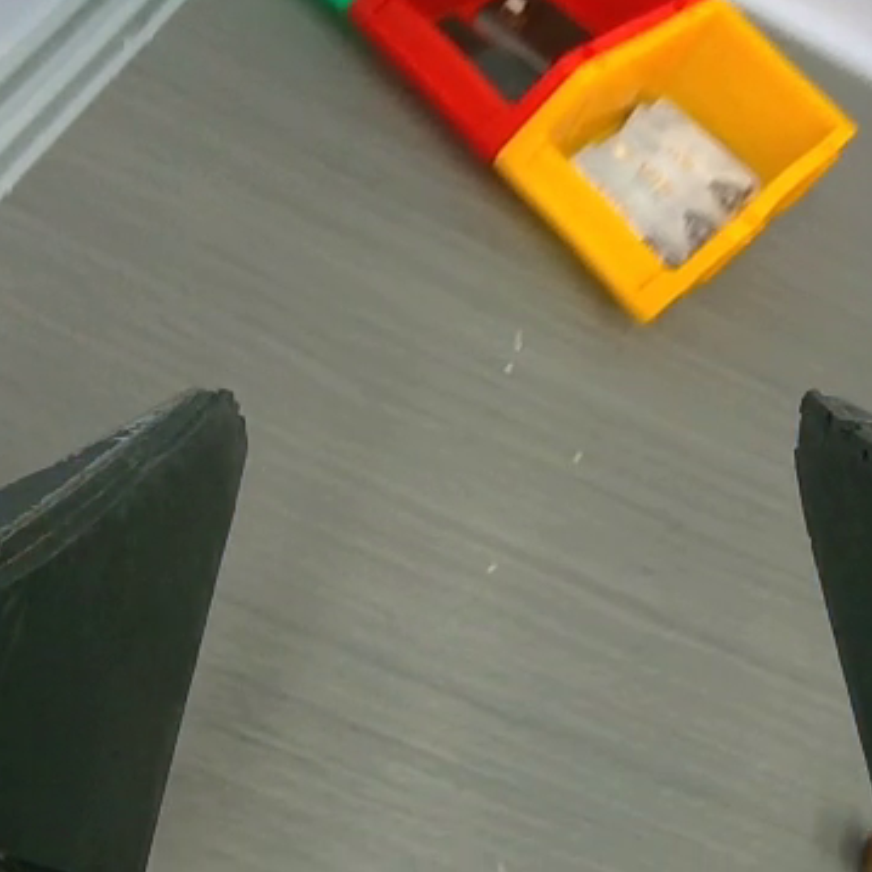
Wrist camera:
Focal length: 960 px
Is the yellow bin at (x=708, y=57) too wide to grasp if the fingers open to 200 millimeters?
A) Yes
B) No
B
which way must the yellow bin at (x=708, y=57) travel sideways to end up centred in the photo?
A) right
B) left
B
